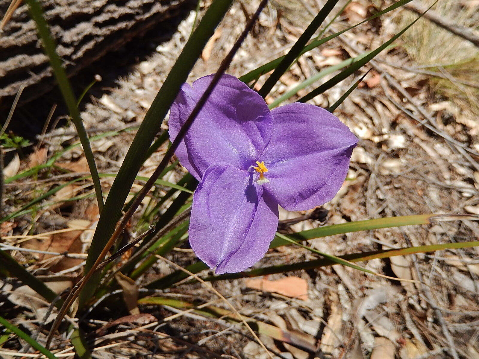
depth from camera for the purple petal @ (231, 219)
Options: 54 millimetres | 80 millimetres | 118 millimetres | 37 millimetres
118 millimetres
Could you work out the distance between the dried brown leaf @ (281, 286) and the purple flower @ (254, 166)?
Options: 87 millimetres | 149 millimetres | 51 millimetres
87 millimetres
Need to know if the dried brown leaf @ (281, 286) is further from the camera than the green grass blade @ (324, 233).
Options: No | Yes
Yes
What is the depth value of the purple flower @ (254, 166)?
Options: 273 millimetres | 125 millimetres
125 millimetres
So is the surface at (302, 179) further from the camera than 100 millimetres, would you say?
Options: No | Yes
Yes
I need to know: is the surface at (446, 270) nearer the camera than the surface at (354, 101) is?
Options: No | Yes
Yes
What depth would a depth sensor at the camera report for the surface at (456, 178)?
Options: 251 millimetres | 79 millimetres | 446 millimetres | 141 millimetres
251 millimetres
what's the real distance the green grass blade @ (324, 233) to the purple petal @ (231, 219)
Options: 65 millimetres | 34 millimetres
34 millimetres
